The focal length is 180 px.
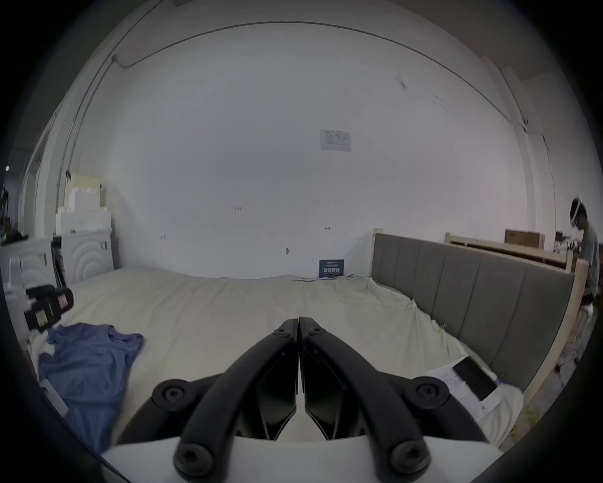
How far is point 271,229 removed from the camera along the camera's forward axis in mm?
1182

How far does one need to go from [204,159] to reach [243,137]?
0.327 m

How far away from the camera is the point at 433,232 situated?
128.6 cm

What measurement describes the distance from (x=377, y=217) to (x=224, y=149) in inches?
48.00

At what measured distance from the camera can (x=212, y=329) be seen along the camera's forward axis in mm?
526

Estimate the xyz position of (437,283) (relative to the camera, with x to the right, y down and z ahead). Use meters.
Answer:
(0.504, 0.155, 0.531)

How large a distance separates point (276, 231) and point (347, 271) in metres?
0.574

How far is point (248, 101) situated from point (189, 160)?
636 millimetres

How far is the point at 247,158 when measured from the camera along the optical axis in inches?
43.86

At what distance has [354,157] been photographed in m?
1.167

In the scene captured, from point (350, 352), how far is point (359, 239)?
4.056 ft

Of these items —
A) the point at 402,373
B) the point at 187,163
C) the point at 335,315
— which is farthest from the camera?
the point at 187,163

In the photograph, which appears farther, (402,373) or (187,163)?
(187,163)

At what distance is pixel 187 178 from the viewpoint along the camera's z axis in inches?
42.91

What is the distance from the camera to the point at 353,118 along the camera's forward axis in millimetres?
1128

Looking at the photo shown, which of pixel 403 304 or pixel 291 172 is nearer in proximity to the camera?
pixel 403 304

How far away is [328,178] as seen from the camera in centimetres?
117.2

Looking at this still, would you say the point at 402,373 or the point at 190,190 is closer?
the point at 402,373

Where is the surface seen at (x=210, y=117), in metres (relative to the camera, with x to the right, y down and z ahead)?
(-0.708, -0.964, 1.041)

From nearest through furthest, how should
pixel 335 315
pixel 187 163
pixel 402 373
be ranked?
pixel 402 373
pixel 335 315
pixel 187 163

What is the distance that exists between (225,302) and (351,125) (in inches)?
56.14

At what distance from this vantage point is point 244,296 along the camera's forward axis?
2.742 ft

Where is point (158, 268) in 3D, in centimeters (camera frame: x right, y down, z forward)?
(-116.4, 21.3, 113.7)
